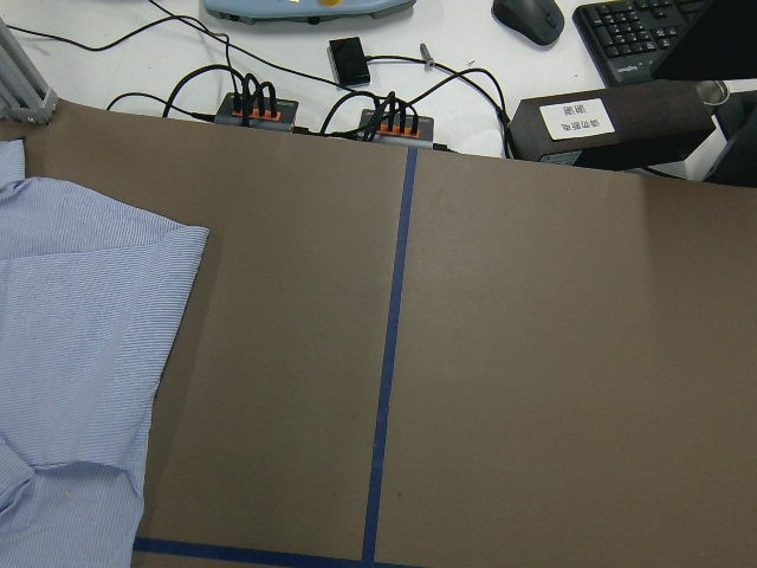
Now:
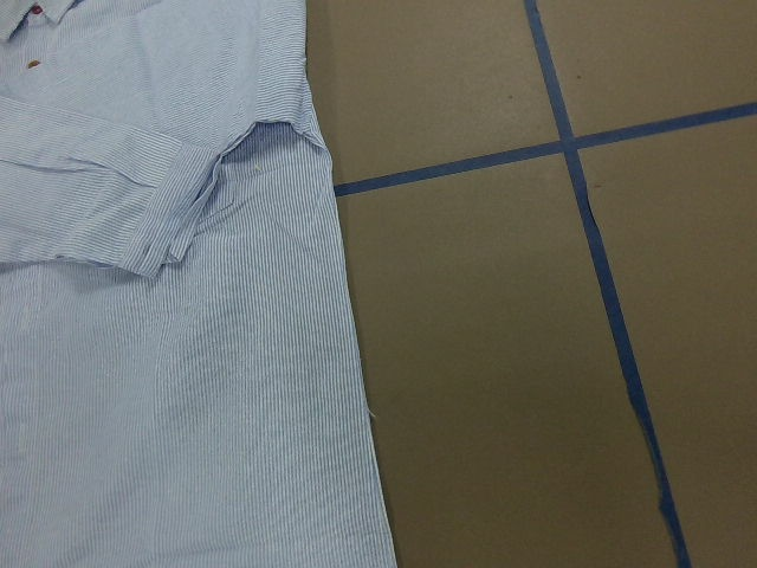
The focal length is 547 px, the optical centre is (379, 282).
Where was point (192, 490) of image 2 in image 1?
out of view
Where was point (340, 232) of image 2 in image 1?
out of view
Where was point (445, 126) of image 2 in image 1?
[263, 507]
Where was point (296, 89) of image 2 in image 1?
[132, 427]
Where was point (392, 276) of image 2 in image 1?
out of view
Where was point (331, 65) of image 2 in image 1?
[182, 395]
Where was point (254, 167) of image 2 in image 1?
[66, 492]
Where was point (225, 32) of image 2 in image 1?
[93, 316]
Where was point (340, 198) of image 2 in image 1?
[138, 556]
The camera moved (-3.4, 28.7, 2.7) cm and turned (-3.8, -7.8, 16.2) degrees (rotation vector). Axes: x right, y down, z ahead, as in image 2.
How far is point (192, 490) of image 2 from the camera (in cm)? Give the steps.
In image 1: out of view, so can't triangulate
Estimated depth ~ 37.6 cm
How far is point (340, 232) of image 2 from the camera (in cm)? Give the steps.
In image 1: out of view, so can't triangulate
Estimated depth ~ 41.9 cm
